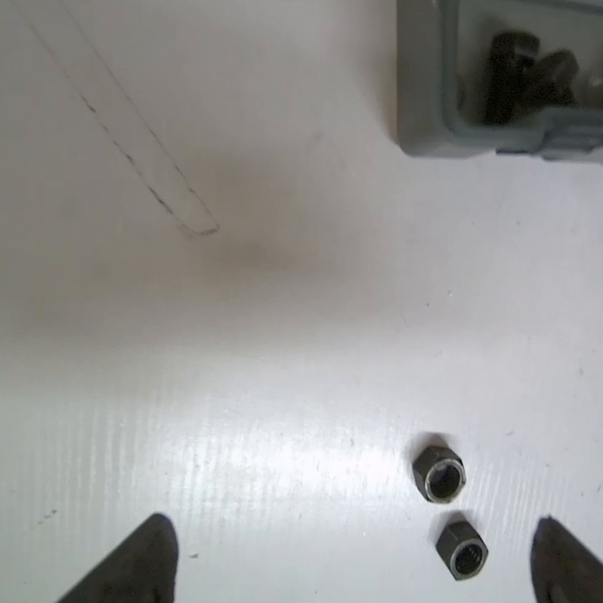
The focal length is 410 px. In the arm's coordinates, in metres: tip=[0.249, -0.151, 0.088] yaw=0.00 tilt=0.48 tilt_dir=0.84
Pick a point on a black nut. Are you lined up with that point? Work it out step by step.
Black nut: pixel (439, 472)
Where the gripper would land: (292, 418)
Offset right in the picture: about 0.064 m
Offset up in the picture: about -0.028 m
Picture right, in the arm's axes = (cos(yaw), sin(yaw)) = (cos(0.00), sin(0.00)) = (1.000, 0.000)
Picture up, in the arm's axes = (-sin(yaw), cos(yaw)) = (0.000, 1.000)
Move = offset right * picture right + offset up * picture up = 0.064 * (1.000, 0.000) + (-0.028) * (0.000, 1.000) = (0.064, -0.028) m
New position = tip + move = (0.249, -0.151) + (0.064, -0.028) = (0.313, -0.179) m
Length of the move = sqrt(0.064^2 + (-0.028)^2) = 0.070 m
Lined up (within 0.02 m)? 0.070 >= 0.02, so no
